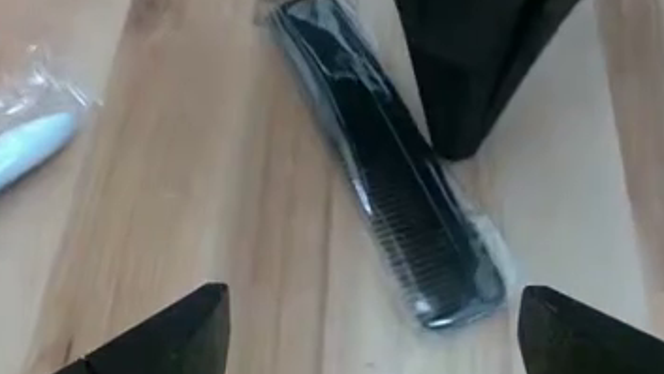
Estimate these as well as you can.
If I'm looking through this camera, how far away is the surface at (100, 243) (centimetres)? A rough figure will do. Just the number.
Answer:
17
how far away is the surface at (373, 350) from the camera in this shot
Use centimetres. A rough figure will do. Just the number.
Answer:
16
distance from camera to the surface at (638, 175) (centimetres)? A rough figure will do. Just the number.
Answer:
20
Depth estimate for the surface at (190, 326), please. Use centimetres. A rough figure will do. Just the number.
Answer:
9
